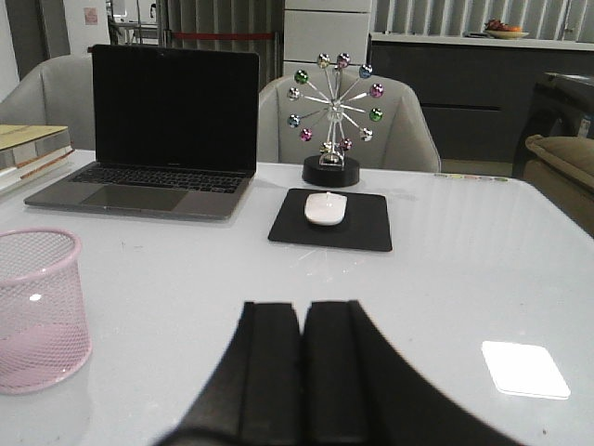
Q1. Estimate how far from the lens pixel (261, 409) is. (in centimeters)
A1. 7.8 cm

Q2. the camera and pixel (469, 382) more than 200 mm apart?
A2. Yes

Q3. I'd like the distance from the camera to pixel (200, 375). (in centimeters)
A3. 37.2 cm

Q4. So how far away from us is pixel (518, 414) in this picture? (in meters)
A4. 0.347 m

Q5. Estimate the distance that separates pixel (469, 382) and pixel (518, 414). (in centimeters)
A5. 4.2 cm

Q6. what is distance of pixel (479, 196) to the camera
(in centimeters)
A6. 78.0 cm

